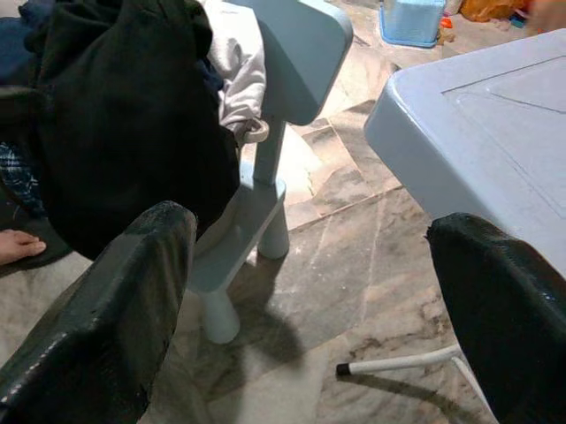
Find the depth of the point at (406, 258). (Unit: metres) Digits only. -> 1.007
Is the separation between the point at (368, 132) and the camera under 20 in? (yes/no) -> Yes
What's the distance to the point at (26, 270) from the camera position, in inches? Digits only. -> 36.2
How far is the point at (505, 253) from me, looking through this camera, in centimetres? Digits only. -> 7.1
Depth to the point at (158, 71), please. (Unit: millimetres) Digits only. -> 305
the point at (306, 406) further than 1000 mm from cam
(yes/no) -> No
